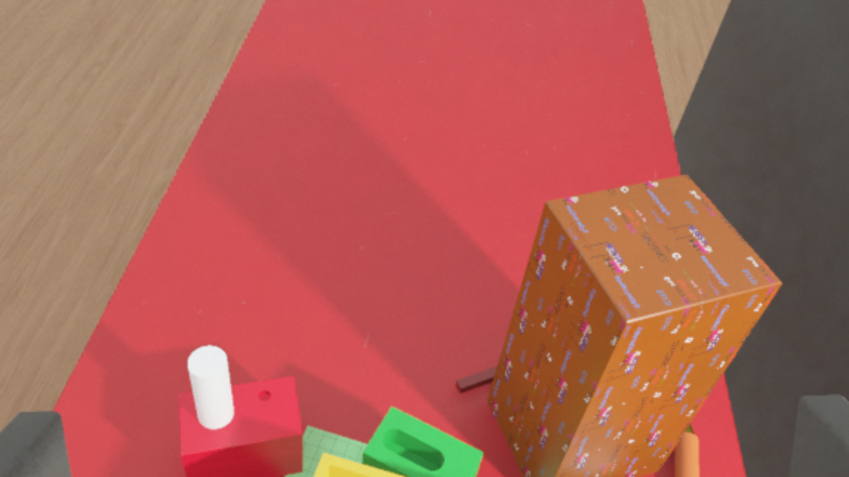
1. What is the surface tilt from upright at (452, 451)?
around 89 degrees
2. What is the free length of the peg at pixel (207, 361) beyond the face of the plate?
around 6 cm
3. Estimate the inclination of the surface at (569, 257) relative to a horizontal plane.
around 90 degrees
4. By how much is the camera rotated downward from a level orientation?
around 46 degrees
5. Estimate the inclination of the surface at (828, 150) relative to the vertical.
around 0 degrees
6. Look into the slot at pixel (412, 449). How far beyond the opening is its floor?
around 2 cm
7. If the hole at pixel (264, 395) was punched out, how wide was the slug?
around 1 cm
